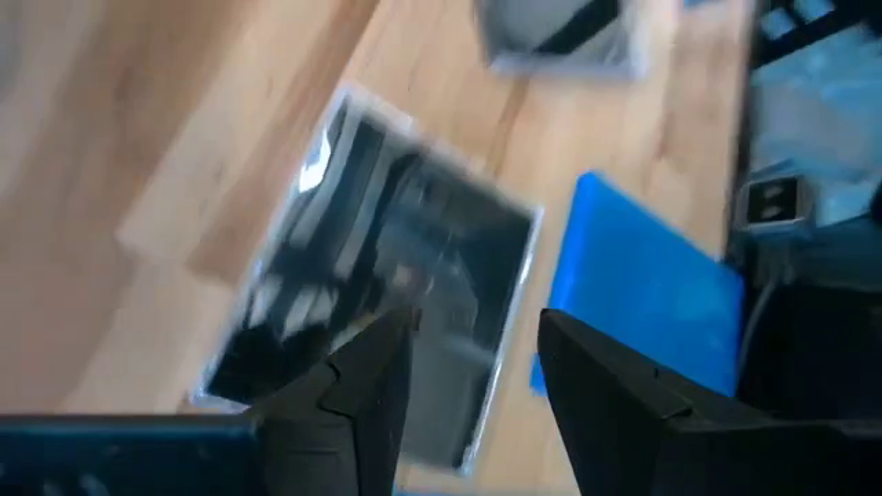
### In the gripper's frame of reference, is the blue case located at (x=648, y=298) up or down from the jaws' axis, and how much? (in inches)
Down 3.0in.

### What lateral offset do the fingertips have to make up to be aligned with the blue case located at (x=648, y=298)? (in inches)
Right 4.9in.

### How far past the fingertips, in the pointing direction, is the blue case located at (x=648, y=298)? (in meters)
0.172m.

